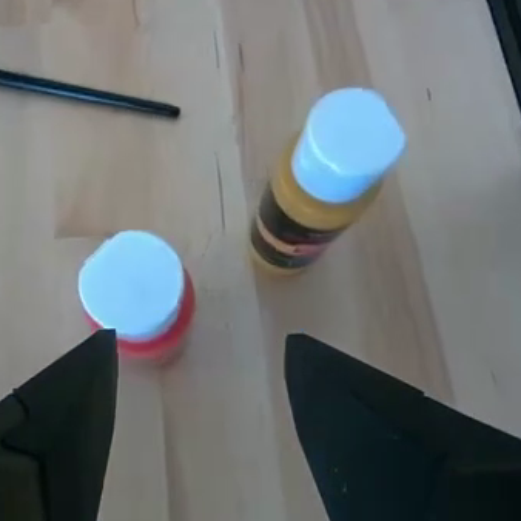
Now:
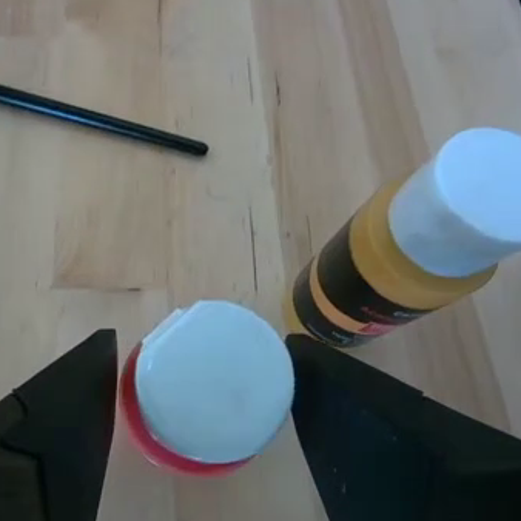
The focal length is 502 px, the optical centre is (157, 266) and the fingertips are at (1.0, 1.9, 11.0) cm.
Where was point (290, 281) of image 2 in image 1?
[250, 220]
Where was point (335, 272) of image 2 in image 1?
[267, 208]
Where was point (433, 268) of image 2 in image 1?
[328, 198]
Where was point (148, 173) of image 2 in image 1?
[130, 136]
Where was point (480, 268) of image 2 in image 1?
[360, 194]
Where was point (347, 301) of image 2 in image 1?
[280, 230]
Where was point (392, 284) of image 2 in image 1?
[303, 213]
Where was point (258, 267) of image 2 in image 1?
[225, 210]
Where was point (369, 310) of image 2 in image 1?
[293, 235]
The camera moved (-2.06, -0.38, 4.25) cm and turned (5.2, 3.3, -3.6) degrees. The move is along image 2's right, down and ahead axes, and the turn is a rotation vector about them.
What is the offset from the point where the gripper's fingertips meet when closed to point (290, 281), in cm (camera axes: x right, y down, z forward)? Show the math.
Same point in image 1: (250, 220)
Lens distortion: small
Corrected for the turn = (250, 220) rotated by (-5.2, -3.3, 3.6) degrees = (221, 271)
Shift in x = 221 − 290 = -69 px
Pixels from centre = 221 − 157 = 64 px
Depth = (focal length × move right − pixels from centre × move ahead) / shift = (502 × (-2.06) − 64 × 4.25) / (-69) = (-1034.12 − 272) / (-69) = -1306.12 / (-69) = 18.9 cm
Right of the camera = (x − centre x) × depth / focal length = (290 − 157) × 18.9 / 502 = 5.0 cm
Down from the camera = (y − centre y) × depth / focal length = (281 − 266) × 18.9 / 502 = 0.6 cm
From the fingertips = (right, down, depth) − fingertips = (5.0, 0.6, 18.9) − (1.0, 1.9, 11.0) = (4.0, -1.3, 7.9) cm
Between the fingers? no
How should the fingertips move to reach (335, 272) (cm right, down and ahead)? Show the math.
Same point in image 1: (267, 208)
Lens distortion: small
Corrected for the turn = (267, 208) rotated by (-5.2, -3.3, 3.6) degrees = (238, 260)
Shift in x = 238 − 335 = -97 px
Pixels from centre = 238 − 157 = 81 px
Depth = (focal length × move right − pixels from centre × move ahead) / shift = (502 × (-2.06) − 81 × 4.25) / (-97) = (-1034.12 − 344.25) / (-97) = -1378.37 / (-97) = 14.2 cm
Right of the camera = (x − centre x) × depth / focal length = (335 − 157) × 14.2 / 502 = 5.0 cm
Down from the camera = (y − centre y) × depth / focal length = (272 − 266) × 14.2 / 502 = 0.2 cm
From the fingertips = (right, down, depth) − fingertips = (5.0, 0.2, 14.2) − (1.0, 1.9, 11.0) = (4.0, -1.7, 3.2) cm
Between the fingers? no
